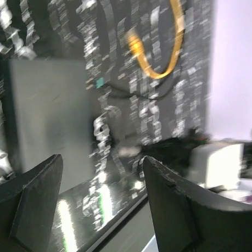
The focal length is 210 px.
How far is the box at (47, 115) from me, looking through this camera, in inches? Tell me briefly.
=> Looks like 9.2 in.
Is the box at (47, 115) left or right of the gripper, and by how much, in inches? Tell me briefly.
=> For the box at (47, 115): 2.4 in to the left.
